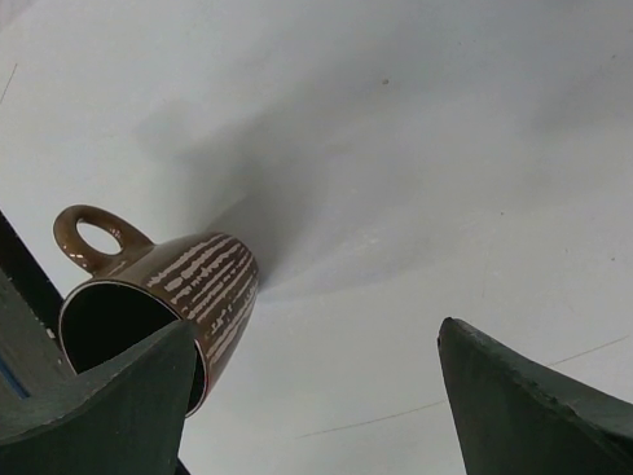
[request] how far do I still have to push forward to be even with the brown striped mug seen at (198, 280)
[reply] roughly 4.6 cm
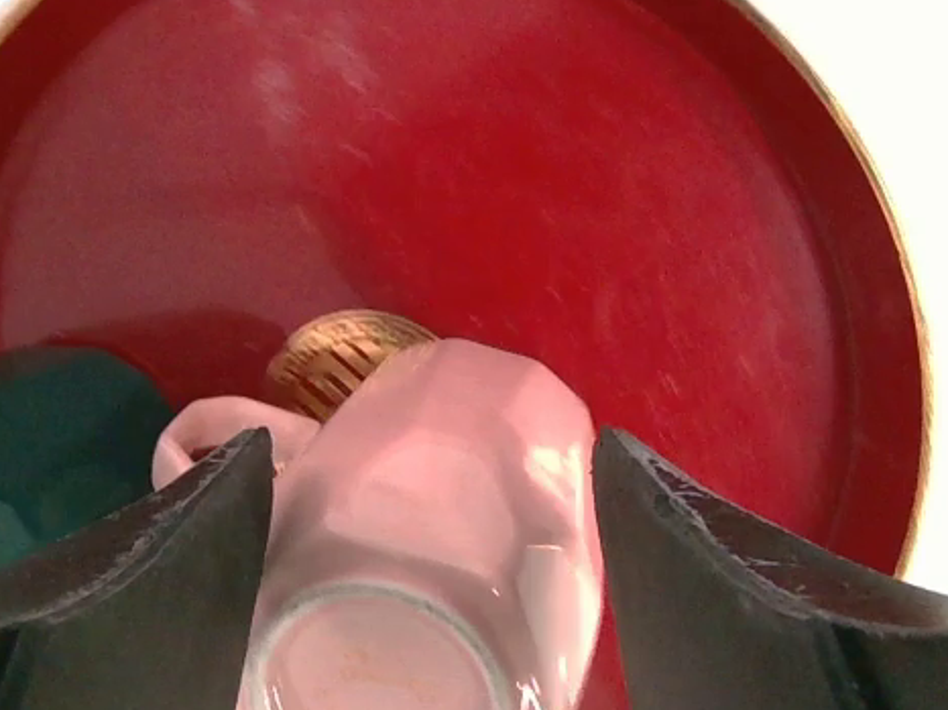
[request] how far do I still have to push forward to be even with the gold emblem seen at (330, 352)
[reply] roughly 7.4 cm
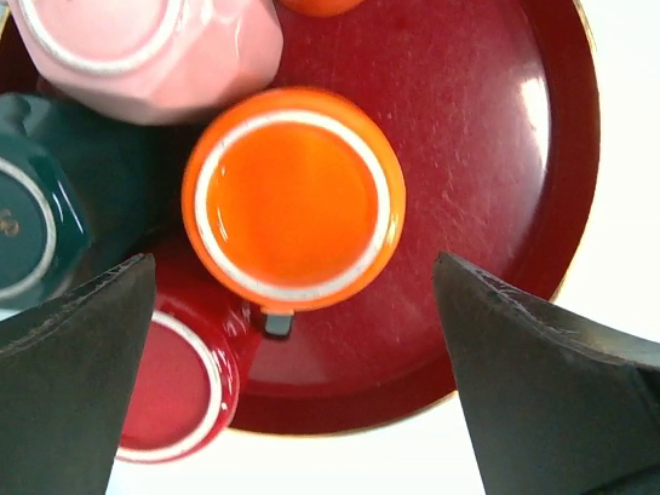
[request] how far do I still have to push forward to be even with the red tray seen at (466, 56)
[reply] roughly 12.3 cm
